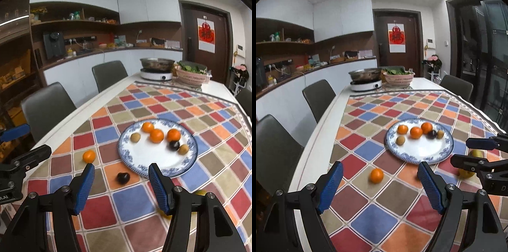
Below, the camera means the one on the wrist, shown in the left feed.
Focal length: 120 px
(1) Guess how far the blue-rimmed plate at (188, 168) is from the lens.
Solution: 9.2 in
(2) Guess how far point (194, 109) is from the lens.
Solution: 18.0 in
(3) Guess how far the dark plum at (123, 178) is from the lens.
Solution: 9.0 in
